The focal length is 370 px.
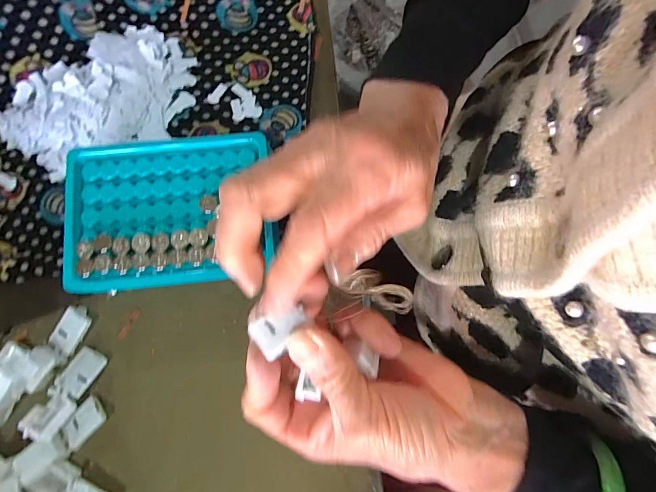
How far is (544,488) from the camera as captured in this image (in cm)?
19.1

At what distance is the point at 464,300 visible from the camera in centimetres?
28.2

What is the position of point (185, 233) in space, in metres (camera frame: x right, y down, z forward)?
(-0.091, -0.008, 0.238)

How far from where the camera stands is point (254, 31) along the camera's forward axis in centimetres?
30.1

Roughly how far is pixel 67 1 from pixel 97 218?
171 mm

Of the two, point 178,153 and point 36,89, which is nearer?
point 178,153

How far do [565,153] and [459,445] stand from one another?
0.480 feet

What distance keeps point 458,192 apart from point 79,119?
290 mm

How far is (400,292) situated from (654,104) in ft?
0.416

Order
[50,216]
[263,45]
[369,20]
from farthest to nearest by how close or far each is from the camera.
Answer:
[369,20] → [263,45] → [50,216]

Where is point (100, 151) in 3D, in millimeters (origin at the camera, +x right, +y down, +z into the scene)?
(-152, -63, 250)

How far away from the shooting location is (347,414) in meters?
0.169

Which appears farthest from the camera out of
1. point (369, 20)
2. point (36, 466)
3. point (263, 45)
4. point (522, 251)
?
point (369, 20)

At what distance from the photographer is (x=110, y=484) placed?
24.2 cm

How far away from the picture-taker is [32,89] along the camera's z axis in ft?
0.932

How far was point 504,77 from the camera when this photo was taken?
34.2 centimetres

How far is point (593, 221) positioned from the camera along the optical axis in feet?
0.423

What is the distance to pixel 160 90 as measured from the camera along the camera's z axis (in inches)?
11.12

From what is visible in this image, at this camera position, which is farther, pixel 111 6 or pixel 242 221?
pixel 111 6

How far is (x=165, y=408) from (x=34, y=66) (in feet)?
0.884

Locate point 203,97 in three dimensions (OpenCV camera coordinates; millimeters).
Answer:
(-96, -114, 287)

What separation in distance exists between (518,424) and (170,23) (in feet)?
1.198

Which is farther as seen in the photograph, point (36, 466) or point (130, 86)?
point (130, 86)
